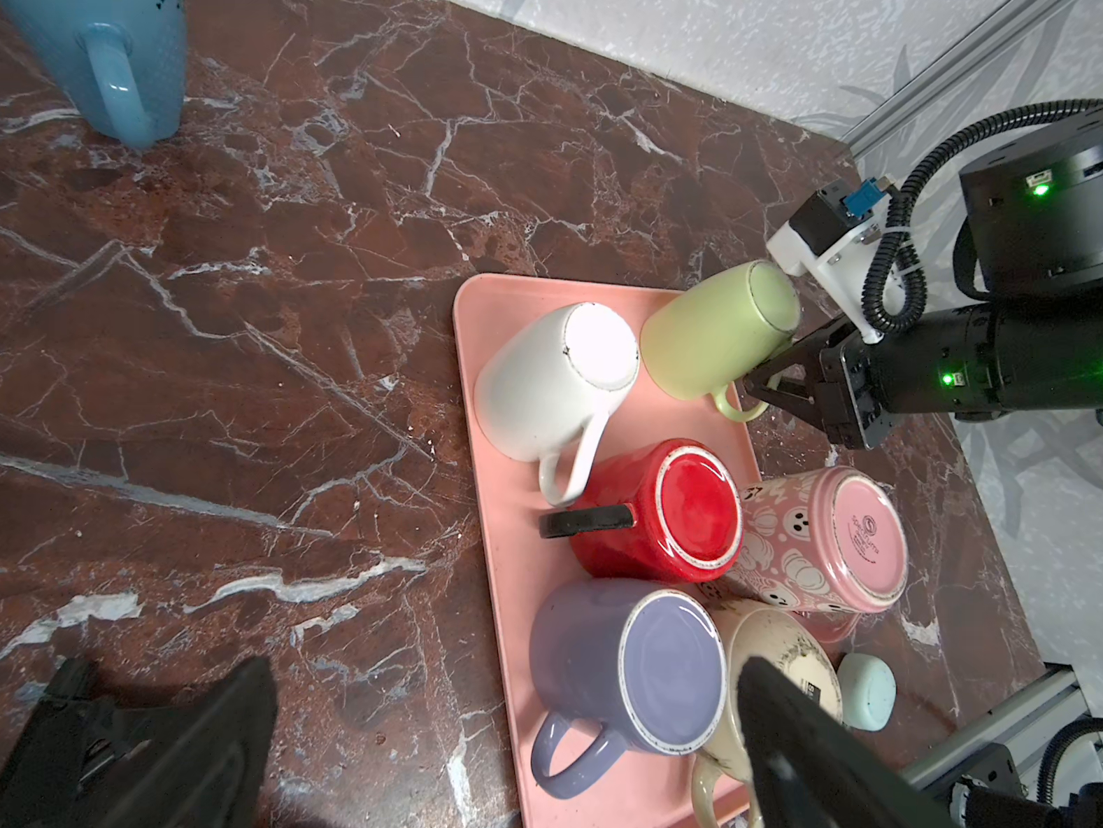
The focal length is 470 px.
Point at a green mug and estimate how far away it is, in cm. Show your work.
Pixel: (721, 327)
Endpoints: (691, 399), (745, 263)
Size in the image = √((745 - 691)² + (399 - 263)²) = 146 px
Actual size ≈ 11.3 cm
Distance from the camera = focal length × actual size / size in the image = 470 × 11.3 / 146 = 36.4 cm
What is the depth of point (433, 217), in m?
0.37
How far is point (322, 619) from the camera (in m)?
0.27
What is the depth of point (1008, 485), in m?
0.61
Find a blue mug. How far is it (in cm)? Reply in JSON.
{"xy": [110, 47], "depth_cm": 21.8}
